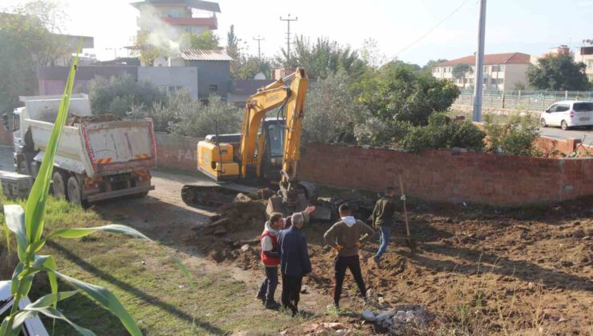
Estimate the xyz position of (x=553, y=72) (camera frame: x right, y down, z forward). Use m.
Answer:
(23.57, -8.79, 50.06)

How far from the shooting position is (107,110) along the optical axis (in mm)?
26438

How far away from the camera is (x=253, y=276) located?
9.89 meters

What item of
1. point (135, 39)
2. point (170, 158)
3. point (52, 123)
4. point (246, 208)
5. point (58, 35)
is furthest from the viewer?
point (135, 39)

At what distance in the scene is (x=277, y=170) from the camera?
1464 cm

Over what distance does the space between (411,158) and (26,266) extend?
1380 cm

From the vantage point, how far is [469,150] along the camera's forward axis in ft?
46.1

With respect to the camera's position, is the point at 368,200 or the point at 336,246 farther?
the point at 368,200

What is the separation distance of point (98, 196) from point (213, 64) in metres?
25.1

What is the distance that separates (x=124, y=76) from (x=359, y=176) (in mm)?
17536

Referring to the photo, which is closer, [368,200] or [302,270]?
[302,270]

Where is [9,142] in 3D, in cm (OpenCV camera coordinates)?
(-1664, -151, 3159)

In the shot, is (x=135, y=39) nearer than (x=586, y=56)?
Yes

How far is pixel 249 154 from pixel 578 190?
810 centimetres

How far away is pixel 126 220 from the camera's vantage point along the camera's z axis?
46.2 feet

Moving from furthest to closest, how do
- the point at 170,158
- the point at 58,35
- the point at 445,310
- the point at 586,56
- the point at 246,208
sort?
the point at 586,56 > the point at 58,35 > the point at 170,158 > the point at 246,208 > the point at 445,310

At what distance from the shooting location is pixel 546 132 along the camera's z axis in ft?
90.8

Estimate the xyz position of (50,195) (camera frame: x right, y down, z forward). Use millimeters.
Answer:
(-7161, 803, 15852)

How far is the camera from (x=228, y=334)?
7.35 meters

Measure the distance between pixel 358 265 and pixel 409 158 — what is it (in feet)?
24.4

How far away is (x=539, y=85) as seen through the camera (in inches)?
2029

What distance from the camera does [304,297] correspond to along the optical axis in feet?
28.8

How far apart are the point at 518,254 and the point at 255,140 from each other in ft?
23.4
